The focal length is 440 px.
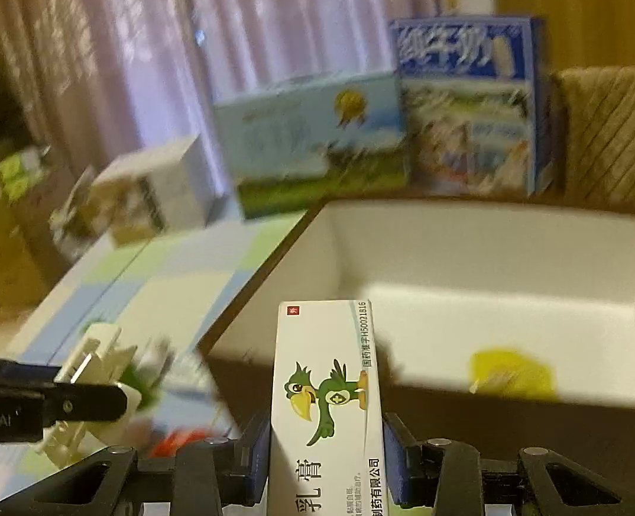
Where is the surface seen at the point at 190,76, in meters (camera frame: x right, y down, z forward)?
(-0.485, -0.711, 1.561)

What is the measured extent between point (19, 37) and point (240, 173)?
5.748ft

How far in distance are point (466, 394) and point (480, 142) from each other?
1.659 ft

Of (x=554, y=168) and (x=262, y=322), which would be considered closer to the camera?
(x=262, y=322)

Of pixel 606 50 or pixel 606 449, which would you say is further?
pixel 606 50

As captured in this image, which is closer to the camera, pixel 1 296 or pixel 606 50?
pixel 606 50

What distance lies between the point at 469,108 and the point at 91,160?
1.73 m

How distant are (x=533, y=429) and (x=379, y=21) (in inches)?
58.43

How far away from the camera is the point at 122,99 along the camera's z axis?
64.42 inches

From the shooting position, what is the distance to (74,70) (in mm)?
1582

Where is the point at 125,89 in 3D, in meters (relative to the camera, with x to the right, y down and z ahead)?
(-0.781, -0.716, 1.615)

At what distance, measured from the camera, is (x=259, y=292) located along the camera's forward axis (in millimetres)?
354

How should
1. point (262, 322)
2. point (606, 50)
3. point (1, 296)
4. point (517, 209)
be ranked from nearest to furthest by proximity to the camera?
point (262, 322), point (517, 209), point (606, 50), point (1, 296)

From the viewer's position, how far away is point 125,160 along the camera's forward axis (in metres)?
0.77

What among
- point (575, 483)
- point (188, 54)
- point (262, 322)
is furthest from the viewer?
point (188, 54)

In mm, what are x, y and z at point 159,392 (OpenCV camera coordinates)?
(-165, 136, 425)

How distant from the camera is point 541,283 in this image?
42.0cm

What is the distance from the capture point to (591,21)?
1.861ft

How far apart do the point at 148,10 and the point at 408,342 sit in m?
1.62

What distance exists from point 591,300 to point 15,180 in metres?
1.74

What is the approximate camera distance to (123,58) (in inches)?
60.82

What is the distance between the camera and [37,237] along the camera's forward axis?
1207 mm

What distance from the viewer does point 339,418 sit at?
0.428 ft
